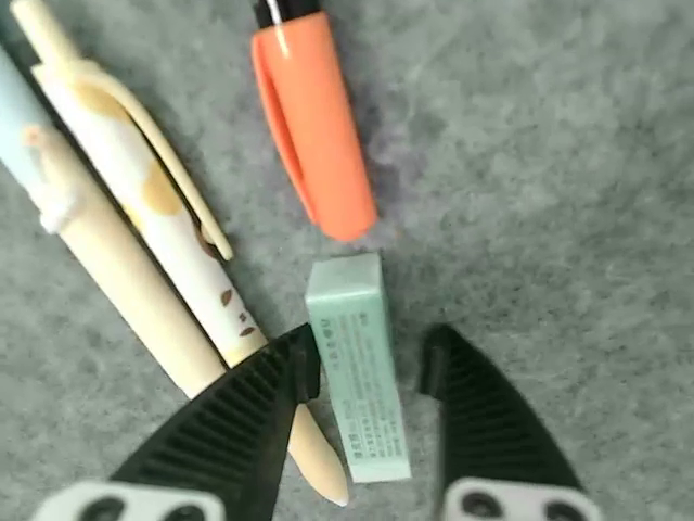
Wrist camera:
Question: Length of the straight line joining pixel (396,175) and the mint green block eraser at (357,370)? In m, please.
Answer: roughly 0.044 meters

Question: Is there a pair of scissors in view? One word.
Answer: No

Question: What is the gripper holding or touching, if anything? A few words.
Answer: Nothing clearly; a mint green block is between its jaws

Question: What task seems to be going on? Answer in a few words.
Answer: Picking up a small green block

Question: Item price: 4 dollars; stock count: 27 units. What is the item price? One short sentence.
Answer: The item price is 4 dollars.

